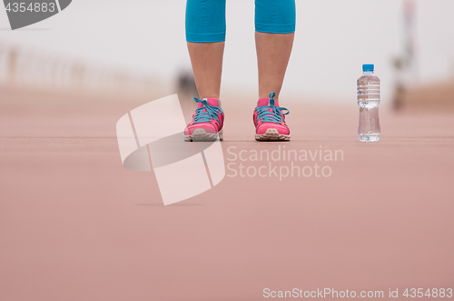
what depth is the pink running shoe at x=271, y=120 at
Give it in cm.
Approximately 181 cm.

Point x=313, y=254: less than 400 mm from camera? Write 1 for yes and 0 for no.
0

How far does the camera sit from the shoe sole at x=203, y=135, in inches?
The camera is 69 in from the shoe sole at x=203, y=135.

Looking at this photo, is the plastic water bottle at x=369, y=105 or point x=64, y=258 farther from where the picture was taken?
Probably the plastic water bottle at x=369, y=105.

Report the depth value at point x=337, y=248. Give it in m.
Point x=337, y=248 sits about 1.07 m away.

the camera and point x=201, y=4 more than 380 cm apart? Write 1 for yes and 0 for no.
0

